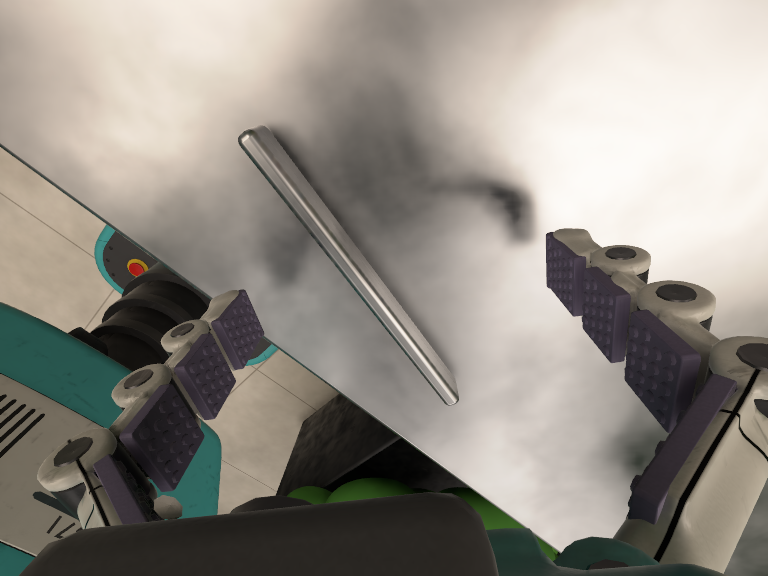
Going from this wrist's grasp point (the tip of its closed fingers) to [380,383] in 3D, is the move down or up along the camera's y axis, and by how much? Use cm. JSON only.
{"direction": "down", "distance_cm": 5.2}

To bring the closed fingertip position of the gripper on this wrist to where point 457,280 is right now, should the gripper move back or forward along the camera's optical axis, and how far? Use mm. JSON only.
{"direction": "forward", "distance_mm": 22}

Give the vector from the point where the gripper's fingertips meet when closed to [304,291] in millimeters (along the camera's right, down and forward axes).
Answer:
(-41, 2, 28)

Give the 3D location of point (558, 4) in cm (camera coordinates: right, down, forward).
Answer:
(5.7, -9.2, 12.3)

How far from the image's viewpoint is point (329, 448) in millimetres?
1112

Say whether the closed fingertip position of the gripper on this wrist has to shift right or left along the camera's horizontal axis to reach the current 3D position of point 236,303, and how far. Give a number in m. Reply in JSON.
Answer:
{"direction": "left", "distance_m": 0.060}

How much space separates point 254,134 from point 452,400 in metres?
0.142

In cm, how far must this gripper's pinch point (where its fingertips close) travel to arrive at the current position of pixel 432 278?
2.9

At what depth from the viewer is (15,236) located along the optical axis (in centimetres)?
110.0

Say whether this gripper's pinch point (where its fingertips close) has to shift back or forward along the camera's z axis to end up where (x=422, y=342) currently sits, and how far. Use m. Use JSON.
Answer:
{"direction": "forward", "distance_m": 0.028}

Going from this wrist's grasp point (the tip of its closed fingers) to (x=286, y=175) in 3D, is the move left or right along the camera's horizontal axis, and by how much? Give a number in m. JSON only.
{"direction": "left", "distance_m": 0.039}

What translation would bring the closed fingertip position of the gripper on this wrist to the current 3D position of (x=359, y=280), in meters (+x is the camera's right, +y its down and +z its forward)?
(-0.014, -0.002, 0.004)

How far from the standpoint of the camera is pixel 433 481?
5.077 ft

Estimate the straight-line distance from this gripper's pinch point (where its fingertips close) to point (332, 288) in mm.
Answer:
38

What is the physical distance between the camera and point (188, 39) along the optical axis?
5.15 inches

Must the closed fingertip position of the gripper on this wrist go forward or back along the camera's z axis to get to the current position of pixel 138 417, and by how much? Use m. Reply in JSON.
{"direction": "back", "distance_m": 0.056}

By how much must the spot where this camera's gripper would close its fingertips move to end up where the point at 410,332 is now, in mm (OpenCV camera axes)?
(8, 20, 19)

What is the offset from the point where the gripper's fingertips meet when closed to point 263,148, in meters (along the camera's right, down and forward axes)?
(-0.045, -0.048, -0.019)
